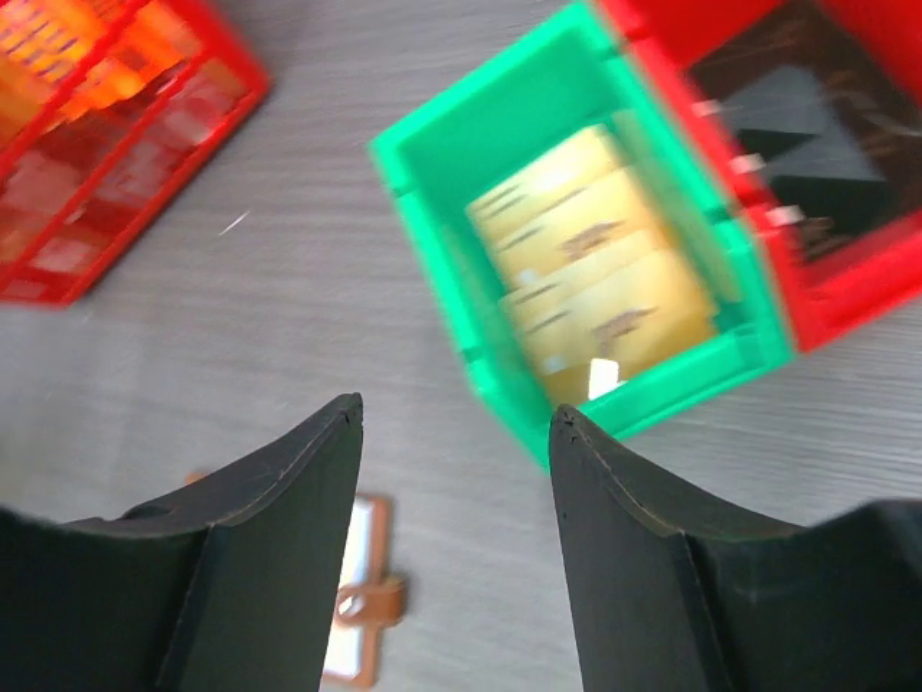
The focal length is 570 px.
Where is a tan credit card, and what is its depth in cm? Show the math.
Position in the image: (584, 157)
Edges: (475, 226), (612, 141)
Span in pixels = √((612 - 475)² + (226 - 141)²) = 161 px
Real span ≈ 8.8 cm
Distance from the camera = focal length · real span / span in pixels = 570 · 8.8 / 161 = 31.2 cm
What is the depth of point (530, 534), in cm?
29.4
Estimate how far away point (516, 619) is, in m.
0.289
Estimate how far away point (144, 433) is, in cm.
41.0
